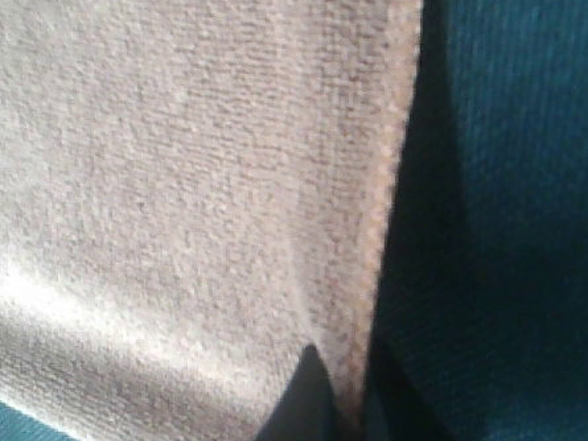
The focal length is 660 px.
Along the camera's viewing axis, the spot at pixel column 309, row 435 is 8.5cm out.
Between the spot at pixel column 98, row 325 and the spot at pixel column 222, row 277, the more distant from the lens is the spot at pixel column 98, row 325.
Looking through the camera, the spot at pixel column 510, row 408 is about 10.7cm away.
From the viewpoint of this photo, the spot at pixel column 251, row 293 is 12.9cm away.
